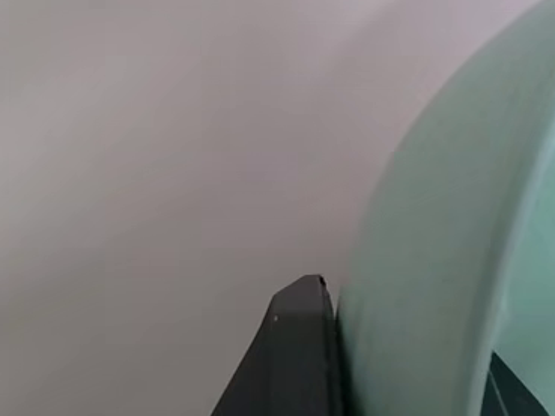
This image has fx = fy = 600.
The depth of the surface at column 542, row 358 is 11.9 cm.
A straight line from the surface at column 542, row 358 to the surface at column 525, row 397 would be 5.9 cm long.
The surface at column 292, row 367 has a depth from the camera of 6.8 cm.
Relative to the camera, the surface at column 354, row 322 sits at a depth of 7.1 cm.
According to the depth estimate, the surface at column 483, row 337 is 5.4 cm from the camera.
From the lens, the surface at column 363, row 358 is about 6.8 cm away.
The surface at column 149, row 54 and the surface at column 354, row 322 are 7.4 cm apart.
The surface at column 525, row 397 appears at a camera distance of 6.7 cm.
